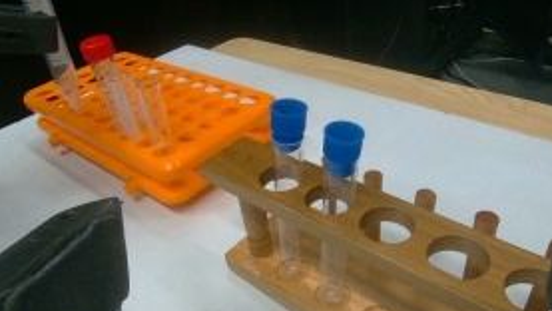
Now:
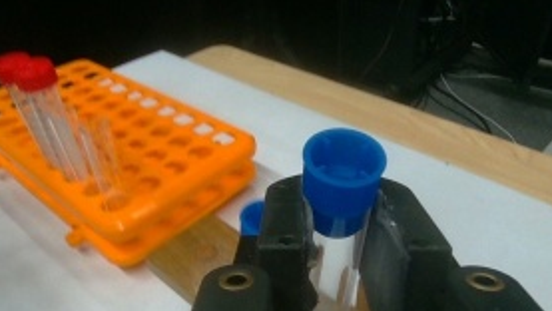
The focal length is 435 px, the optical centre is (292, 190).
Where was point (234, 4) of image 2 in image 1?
[247, 8]
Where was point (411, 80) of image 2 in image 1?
[423, 68]
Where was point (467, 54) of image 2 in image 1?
[478, 40]
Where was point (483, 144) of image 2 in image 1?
[481, 99]
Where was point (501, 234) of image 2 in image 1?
[493, 163]
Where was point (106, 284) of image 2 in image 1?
[159, 221]
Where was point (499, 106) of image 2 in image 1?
[513, 87]
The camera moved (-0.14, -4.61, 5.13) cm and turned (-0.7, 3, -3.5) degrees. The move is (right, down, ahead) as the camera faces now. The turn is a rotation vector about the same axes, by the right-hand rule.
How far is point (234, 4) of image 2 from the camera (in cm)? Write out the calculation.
Match in image 1: (247, 8)
Lens distortion: small
Corrected for the turn = (247, 8) rotated by (0.7, -3, 3.5) degrees = (235, -3)
Shift in y = -3 − 4 = -7 px, too small to triangulate
Depth ≈ 154.0 cm
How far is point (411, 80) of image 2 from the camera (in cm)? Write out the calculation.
Match in image 1: (423, 68)
Lens distortion: small
Corrected for the turn = (423, 68) rotated by (0.7, -3, 3.5) degrees = (406, 72)
Shift in y = 72 − 80 = -8 px, too small to triangulate
Depth ≈ 162.7 cm
